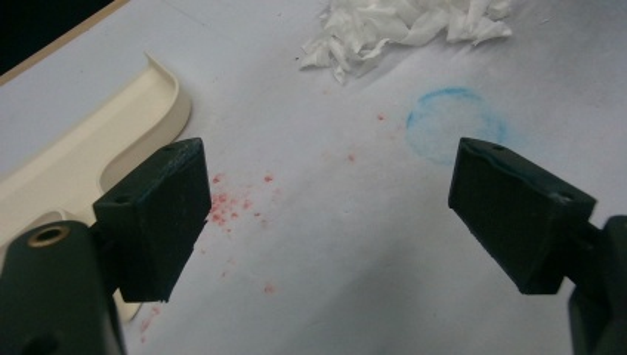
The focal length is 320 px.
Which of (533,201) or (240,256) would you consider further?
(240,256)

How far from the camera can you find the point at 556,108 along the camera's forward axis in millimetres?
149

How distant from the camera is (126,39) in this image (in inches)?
12.55

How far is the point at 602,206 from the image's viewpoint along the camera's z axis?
0.123 meters

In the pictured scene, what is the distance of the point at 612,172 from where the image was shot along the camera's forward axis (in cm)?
12.8

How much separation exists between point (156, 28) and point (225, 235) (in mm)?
255

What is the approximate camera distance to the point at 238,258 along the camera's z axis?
0.508 ft

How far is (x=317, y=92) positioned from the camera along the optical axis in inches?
7.87

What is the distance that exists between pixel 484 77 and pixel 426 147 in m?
0.053

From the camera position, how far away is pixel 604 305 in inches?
1.91

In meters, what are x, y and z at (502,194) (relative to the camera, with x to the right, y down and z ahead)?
(0.039, 0.003, 0.066)

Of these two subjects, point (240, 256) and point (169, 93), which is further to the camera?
point (169, 93)

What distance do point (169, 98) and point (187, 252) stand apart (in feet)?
0.588

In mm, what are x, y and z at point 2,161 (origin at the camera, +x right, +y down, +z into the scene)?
(-254, -13, 260)

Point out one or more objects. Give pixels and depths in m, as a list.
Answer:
- scraps [407, 25]: 0.211 m
- dustpan [82, 161]: 0.227 m

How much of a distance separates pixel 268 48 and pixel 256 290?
0.177 m

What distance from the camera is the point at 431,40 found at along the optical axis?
0.196 m
